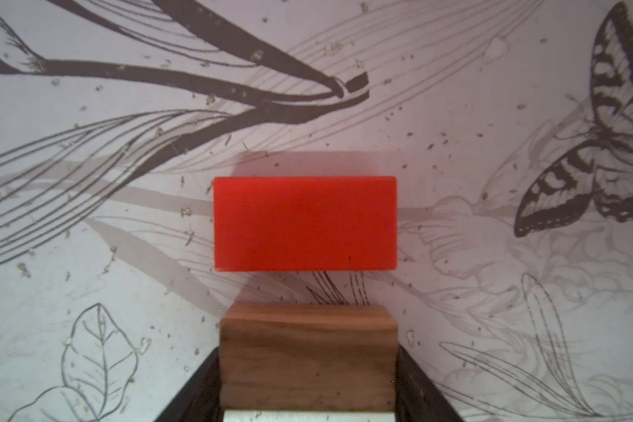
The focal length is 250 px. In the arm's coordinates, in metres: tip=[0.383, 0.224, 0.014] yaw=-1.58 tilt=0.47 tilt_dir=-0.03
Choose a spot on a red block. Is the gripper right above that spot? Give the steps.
Red block: pixel (305, 224)
Going straight down, the gripper lands at: (309, 362)
Gap right in the image ≈ -0.001 m
Gap up in the image ≈ 0.049 m
Image right, in the arm's axes = (cos(yaw), sin(yaw)) = (cos(-1.58), sin(-1.58)) = (-0.009, -1.000)
Image up, in the arm's axes = (-sin(yaw), cos(yaw)) = (1.000, -0.009)
Move = gap right * image right + gap up * image up = -0.001 * (-0.009, -1.000) + 0.049 * (1.000, -0.009) = (0.049, 0.001) m
Target = tip + move = (0.383, 0.224) + (0.049, 0.001) = (0.432, 0.225) m
Distance to move = sqrt(0.049^2 + 0.001^2) = 0.049 m
Lined up (within 0.02 m)? 0.049 >= 0.02, so no
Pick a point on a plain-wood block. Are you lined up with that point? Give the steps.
Plain-wood block: pixel (307, 339)
Going straight down, the gripper lands at: (309, 362)
Gap right in the image ≈ 0.000 m
Gap up in the image ≈ 0.014 m
Image right, in the arm's axes = (cos(yaw), sin(yaw)) = (cos(-1.58), sin(-1.58)) = (-0.009, -1.000)
Image up, in the arm's axes = (-sin(yaw), cos(yaw)) = (1.000, -0.009)
Move = gap right * image right + gap up * image up = 0.000 * (-0.009, -1.000) + 0.014 * (1.000, -0.009) = (0.014, 0.000) m
Target = tip + move = (0.383, 0.224) + (0.014, 0.000) = (0.397, 0.224) m
Distance to move = sqrt(0.014^2 + 0.000^2) = 0.014 m
Lined up (within 0.02 m)? 0.014 < 0.02, so yes
